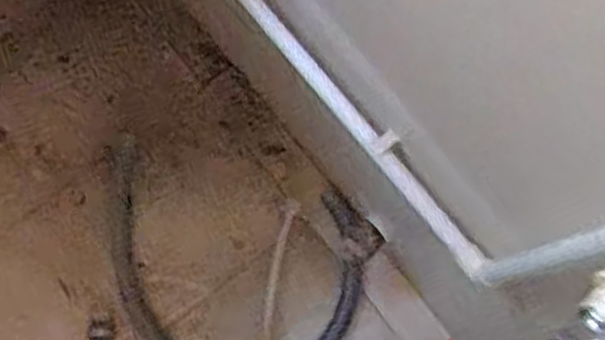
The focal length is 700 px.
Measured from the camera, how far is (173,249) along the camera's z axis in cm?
118.1

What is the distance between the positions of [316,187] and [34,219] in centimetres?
49.5

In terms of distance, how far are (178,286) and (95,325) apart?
0.482 feet

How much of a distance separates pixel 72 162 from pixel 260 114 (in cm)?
34.5

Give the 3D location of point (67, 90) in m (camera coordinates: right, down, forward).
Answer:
(-0.416, -0.141, 1.229)

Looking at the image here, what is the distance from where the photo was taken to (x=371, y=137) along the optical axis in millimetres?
731

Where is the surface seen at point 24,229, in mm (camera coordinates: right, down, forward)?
(-484, 103, 1202)

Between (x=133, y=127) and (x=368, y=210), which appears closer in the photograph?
(x=368, y=210)

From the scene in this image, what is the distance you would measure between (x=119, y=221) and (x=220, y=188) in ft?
0.61

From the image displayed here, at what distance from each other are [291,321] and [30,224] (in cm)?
48.6

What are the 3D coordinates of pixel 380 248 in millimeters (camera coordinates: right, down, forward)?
(118, 119, 1074)

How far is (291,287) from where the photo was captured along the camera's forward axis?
1132mm

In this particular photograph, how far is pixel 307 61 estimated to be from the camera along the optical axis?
78.2 cm

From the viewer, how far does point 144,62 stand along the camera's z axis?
4.030 feet

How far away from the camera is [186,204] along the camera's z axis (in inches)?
47.46

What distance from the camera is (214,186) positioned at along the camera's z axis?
1.21 m

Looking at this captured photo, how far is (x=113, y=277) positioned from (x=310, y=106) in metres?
0.44

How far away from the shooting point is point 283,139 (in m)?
1.19

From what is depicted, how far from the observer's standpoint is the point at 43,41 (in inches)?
47.88

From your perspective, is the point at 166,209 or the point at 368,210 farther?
the point at 166,209
